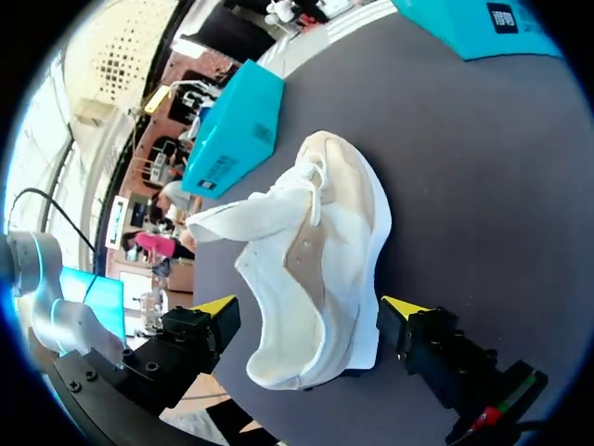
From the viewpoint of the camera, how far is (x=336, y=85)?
30.3 centimetres

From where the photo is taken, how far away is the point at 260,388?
296 millimetres

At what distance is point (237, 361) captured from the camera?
371 millimetres

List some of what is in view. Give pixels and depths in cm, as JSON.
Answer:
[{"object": "sneaker", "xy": [326, 215], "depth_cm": 15.7}]

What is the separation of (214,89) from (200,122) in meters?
2.144

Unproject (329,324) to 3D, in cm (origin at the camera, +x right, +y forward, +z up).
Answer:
(1.4, 12.6, -6.8)

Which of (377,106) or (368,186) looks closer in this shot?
(368,186)

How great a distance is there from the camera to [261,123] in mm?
382

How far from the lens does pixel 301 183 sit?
0.549ft

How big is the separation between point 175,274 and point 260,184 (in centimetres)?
278.3

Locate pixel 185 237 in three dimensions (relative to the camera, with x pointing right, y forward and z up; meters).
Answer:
(-1.294, 1.738, -0.092)

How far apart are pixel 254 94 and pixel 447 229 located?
1.557ft

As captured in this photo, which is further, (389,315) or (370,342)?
(370,342)

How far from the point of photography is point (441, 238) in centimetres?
15.5

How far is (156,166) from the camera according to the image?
3.808m

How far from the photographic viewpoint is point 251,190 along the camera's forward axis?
0.441 meters

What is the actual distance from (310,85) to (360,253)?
41.0cm

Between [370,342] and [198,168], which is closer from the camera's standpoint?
[370,342]
